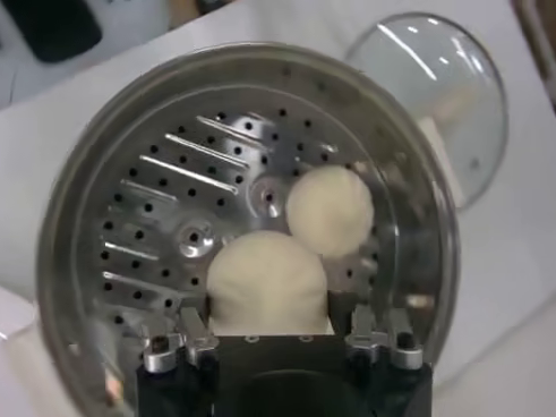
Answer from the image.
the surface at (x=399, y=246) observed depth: 357mm
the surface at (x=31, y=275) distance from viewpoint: 393mm
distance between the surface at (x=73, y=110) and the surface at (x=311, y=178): 292mm
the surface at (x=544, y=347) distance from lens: 534mm
